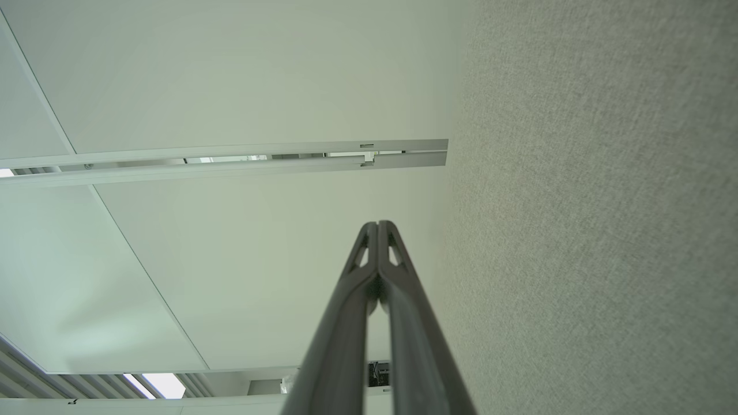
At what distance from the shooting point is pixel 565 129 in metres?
0.175

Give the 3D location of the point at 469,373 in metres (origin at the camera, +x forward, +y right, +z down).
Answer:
(0.349, 0.124, 0.207)

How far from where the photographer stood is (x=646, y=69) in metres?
0.123

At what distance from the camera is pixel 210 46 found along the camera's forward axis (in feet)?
2.016

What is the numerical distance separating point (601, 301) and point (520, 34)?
0.199 metres

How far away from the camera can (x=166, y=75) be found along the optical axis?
642mm

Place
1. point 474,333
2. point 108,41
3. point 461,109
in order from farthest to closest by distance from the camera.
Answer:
point 108,41
point 461,109
point 474,333

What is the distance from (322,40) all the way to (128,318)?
1.242 m

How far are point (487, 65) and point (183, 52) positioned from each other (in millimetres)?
664

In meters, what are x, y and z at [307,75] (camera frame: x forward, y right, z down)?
(0.654, -0.144, -0.305)

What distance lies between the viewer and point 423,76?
0.662m

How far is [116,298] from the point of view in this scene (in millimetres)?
1011

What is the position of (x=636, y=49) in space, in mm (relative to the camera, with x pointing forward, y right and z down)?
(127, 125, -74)

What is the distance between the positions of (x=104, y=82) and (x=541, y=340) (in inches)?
37.61

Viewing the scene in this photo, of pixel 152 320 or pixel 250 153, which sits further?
pixel 152 320

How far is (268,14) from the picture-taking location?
1.925ft

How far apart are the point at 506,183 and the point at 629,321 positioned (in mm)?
133

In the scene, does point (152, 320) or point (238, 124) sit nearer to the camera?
point (238, 124)

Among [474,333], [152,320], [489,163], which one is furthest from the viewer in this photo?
[152,320]

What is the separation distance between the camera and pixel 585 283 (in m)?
0.167

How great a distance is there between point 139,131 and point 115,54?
0.588 feet

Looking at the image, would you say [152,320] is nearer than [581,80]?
No

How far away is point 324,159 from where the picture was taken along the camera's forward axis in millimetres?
771
